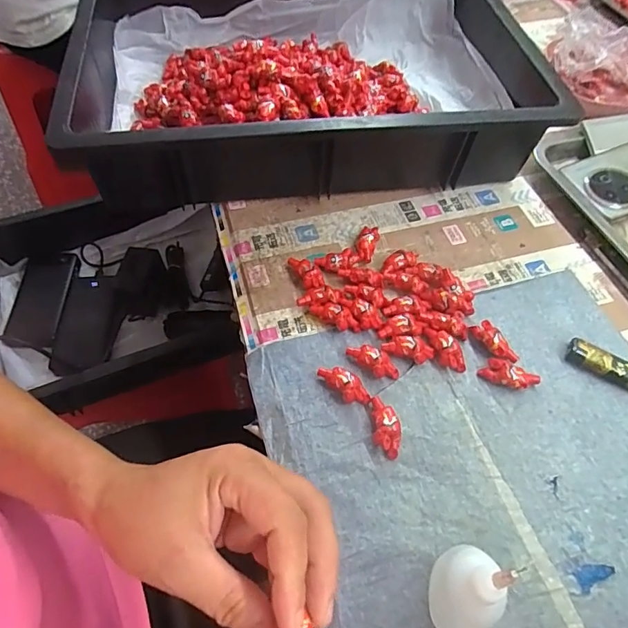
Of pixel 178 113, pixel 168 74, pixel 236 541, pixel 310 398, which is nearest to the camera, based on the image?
pixel 236 541

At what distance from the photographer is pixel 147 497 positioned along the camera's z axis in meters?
0.233

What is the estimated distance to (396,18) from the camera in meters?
0.586

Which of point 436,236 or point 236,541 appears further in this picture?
point 436,236

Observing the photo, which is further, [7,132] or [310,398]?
[7,132]

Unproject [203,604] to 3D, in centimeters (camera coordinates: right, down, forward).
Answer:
(-5.1, 13.3, 21.7)

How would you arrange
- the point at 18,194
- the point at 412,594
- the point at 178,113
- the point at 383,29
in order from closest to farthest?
the point at 412,594 → the point at 178,113 → the point at 383,29 → the point at 18,194

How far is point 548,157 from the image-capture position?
50.4 centimetres

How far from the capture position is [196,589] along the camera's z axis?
8.53 inches

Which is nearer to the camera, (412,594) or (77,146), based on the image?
(412,594)

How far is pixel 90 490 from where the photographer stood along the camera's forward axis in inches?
9.61

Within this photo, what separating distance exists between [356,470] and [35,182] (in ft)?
4.901

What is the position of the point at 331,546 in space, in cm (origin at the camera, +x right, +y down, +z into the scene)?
(0.8, 11.0, 22.6)

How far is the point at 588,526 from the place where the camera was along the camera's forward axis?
1.027 ft

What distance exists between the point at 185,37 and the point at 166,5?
0.122 feet

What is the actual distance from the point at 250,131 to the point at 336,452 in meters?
0.256

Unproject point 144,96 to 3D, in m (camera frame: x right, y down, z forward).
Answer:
(-0.187, -0.239, 0.504)

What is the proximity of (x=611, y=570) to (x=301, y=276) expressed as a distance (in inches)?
11.44

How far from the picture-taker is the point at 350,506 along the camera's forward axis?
311 millimetres

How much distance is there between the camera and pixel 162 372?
595 mm

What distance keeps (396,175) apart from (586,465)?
0.288m

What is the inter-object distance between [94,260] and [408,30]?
1.841ft

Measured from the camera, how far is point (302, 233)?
440 mm
